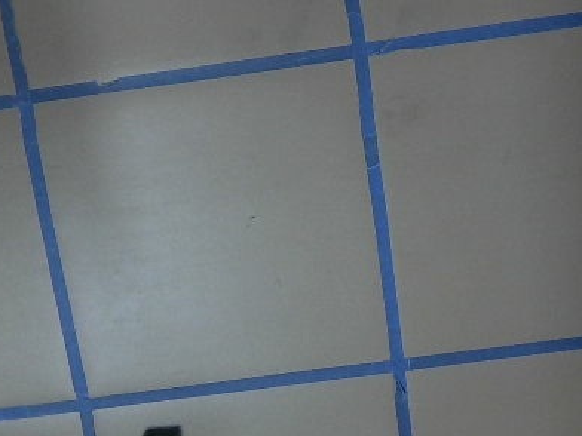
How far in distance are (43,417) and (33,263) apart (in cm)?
12.4

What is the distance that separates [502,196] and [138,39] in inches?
11.19

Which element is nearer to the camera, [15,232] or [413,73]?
[413,73]

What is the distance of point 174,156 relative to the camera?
0.508 meters

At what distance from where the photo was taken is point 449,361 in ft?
1.713

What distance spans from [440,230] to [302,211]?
103 millimetres

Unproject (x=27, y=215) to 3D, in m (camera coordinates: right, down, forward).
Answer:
(-0.194, -0.002, 0.525)

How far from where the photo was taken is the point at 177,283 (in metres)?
0.526

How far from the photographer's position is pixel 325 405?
53.7 centimetres

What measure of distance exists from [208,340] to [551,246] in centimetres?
26.6

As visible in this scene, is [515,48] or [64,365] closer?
[515,48]

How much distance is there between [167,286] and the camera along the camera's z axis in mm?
528

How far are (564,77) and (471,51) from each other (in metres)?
0.069

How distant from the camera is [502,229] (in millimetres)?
499

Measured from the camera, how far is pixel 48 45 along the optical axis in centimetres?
49.9

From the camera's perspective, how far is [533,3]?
0.466 metres

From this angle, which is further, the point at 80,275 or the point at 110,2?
the point at 80,275

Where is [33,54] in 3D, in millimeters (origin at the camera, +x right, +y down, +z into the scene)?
(-183, -117, 501)

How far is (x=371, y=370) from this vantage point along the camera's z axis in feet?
1.733

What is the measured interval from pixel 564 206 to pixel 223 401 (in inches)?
11.66

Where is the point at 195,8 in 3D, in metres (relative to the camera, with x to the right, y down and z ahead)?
(-0.067, -0.148, 0.486)
